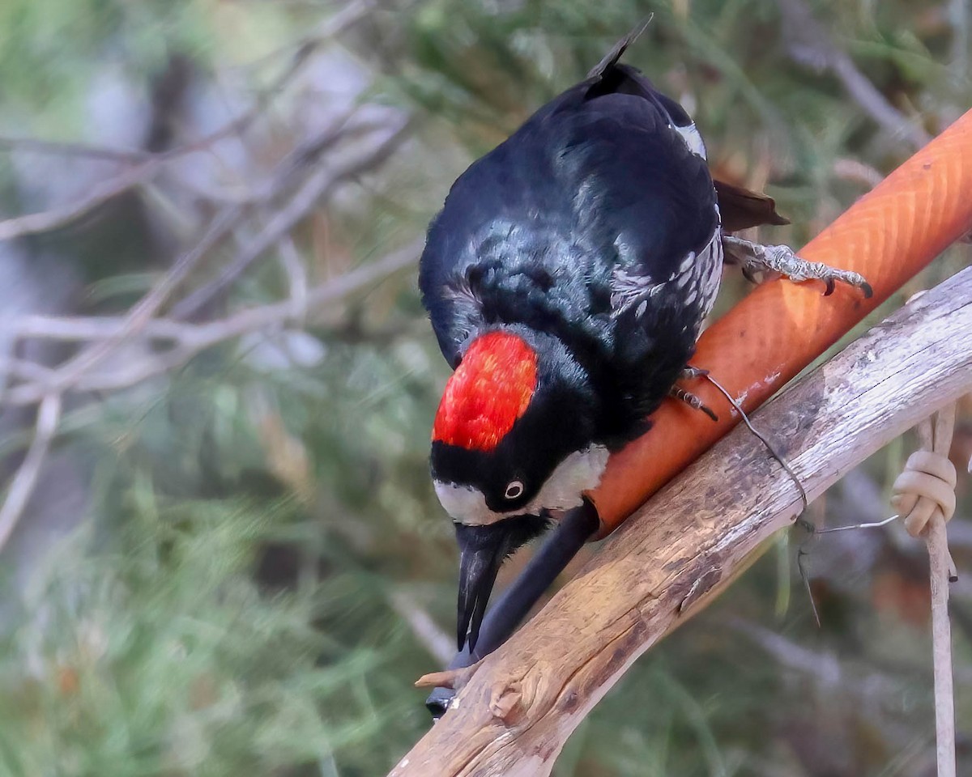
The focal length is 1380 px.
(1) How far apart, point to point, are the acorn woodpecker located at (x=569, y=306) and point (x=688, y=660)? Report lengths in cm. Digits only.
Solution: 17.0
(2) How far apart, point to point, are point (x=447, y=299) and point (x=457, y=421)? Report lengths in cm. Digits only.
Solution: 6.3
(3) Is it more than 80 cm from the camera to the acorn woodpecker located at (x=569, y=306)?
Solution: No.
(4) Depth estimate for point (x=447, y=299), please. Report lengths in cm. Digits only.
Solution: 37.2
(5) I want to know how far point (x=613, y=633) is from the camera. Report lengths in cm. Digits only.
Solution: 30.1
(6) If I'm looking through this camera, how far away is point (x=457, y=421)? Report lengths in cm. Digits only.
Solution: 31.7
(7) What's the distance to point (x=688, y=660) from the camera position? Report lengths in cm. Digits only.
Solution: 47.0
